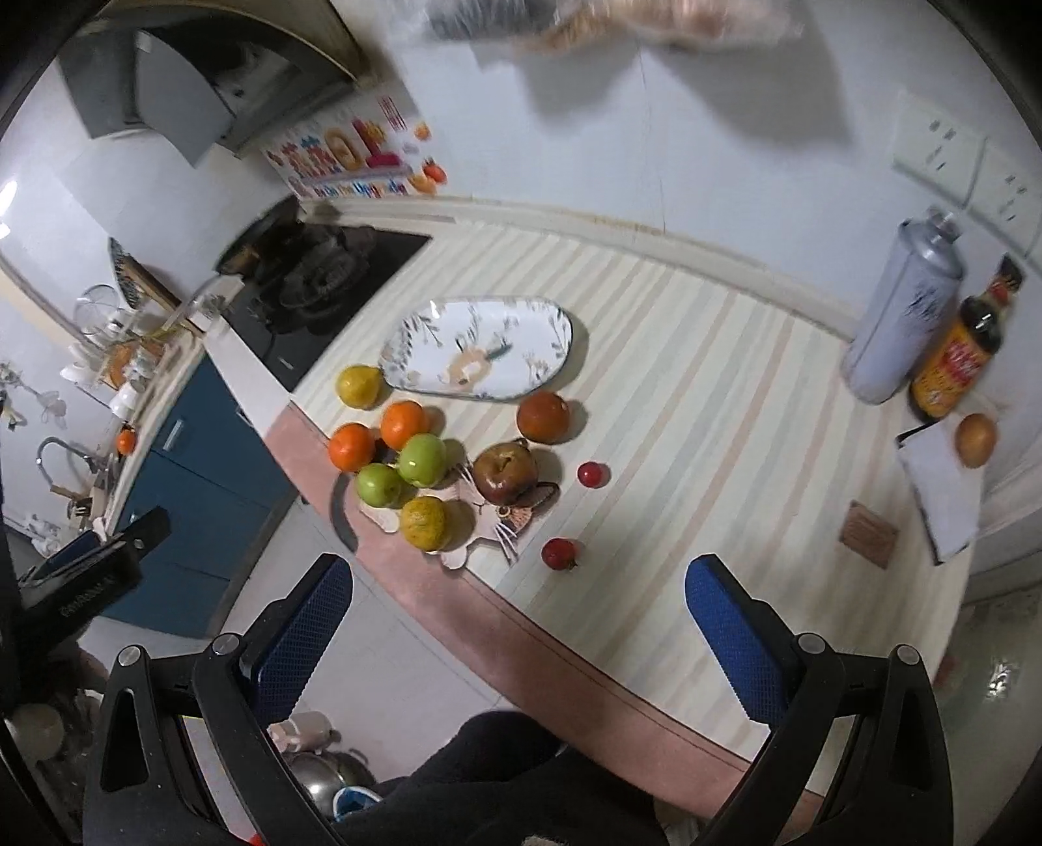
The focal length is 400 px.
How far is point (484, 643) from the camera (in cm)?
36.6
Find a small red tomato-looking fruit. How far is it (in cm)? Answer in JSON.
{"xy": [559, 553], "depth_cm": 36.5}
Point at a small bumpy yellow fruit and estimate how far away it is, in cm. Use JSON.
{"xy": [359, 383], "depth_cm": 50.6}
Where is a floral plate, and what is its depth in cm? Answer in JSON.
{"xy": [497, 347], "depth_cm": 51.5}
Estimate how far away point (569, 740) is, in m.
0.301
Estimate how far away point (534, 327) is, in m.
0.509
